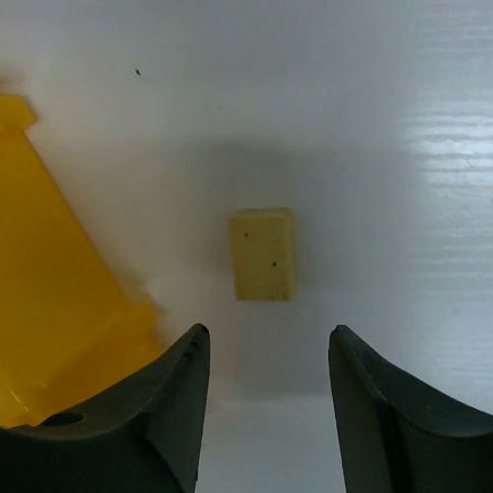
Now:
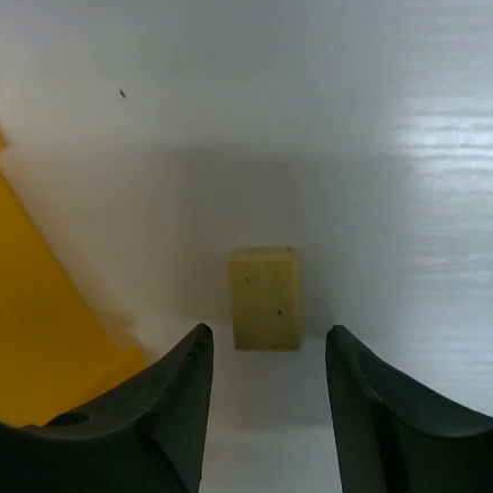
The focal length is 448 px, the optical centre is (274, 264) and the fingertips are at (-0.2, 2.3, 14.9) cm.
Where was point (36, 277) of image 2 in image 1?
[61, 234]
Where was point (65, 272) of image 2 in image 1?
[86, 232]
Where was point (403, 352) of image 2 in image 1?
[393, 312]
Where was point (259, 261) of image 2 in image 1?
[256, 218]
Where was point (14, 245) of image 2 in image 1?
[42, 206]
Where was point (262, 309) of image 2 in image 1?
[259, 262]
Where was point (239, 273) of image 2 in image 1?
[238, 229]
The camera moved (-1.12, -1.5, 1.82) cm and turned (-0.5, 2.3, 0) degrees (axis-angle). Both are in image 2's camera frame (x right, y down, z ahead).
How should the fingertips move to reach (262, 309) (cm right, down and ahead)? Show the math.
Same point in image 1: (259, 262)
Lens distortion: small
Without the rotation = (259, 262) rotated by (0.5, -2.3, 0) degrees = (241, 258)
Parallax in y = 258 − 309 = -51 px
Pixels from centre = 258 − 264 = -6 px
Depth = (focal length × move down − pixels from centre × move ahead) / parallax = (448 × (-1.5) − (-6) × 1.82) / (-51) = (-672 − (-10.92)) / (-51) = -661.08 / (-51) = 13.0 cm
Right of the camera = (x − centre x) × depth / focal length = (262 − 274) × 13.0 / 448 = -0.3 cm
Down from the camera = (y − centre y) × depth / focal length = (309 − 264) × 13.0 / 448 = 1.3 cm
From the fingertips = (right, down, depth) − fingertips = (-0.3, 1.3, 13.0) − (-0.2, 2.3, 14.9) = (-0.1, -1.0, -1.9) cm
Between the fingers? no
